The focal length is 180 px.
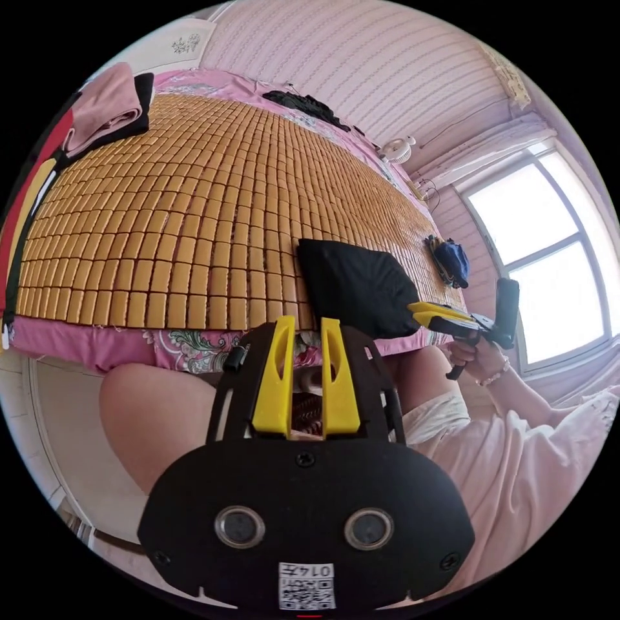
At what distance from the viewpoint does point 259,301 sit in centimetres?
24.0

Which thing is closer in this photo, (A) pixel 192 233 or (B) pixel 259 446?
(B) pixel 259 446

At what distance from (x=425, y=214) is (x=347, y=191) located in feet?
3.656

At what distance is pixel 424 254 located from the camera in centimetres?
76.1

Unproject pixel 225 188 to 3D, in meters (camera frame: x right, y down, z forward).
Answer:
(-0.153, -0.226, 0.255)

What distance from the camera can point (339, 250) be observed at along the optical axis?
33.1cm

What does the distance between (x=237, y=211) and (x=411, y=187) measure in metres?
1.686

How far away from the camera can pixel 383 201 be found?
66.9 cm

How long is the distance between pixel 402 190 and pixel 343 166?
2.402 ft

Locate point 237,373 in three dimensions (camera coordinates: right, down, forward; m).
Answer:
(-0.034, 0.027, 0.078)

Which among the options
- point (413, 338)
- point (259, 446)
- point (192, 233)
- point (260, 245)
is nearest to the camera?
point (259, 446)

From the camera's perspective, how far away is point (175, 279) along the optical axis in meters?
0.185

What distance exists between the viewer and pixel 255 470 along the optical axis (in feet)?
0.135

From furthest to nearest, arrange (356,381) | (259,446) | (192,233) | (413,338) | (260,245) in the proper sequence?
(413,338) > (260,245) > (192,233) > (356,381) > (259,446)

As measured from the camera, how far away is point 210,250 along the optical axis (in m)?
0.221

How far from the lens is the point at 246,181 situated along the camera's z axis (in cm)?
28.0

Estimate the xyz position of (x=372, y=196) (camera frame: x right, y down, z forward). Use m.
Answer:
(0.241, -0.476, 0.610)

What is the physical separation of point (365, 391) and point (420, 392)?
470 millimetres

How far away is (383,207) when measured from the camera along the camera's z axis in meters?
0.637

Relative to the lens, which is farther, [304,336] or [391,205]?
[391,205]

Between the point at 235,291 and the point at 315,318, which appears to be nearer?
the point at 235,291

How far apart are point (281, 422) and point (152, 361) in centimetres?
21.6

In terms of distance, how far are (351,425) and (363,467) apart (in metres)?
0.019
